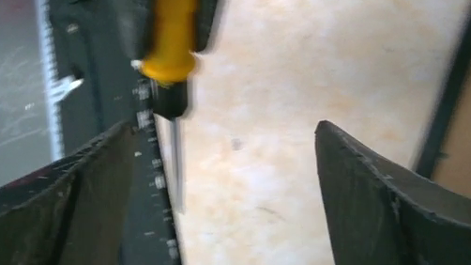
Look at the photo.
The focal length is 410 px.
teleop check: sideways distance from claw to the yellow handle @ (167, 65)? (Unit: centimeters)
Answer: 1.7cm to the left.
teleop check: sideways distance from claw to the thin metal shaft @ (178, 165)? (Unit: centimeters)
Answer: 5.1cm to the left.
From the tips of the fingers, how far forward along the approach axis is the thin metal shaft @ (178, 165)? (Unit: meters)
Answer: 0.107m.
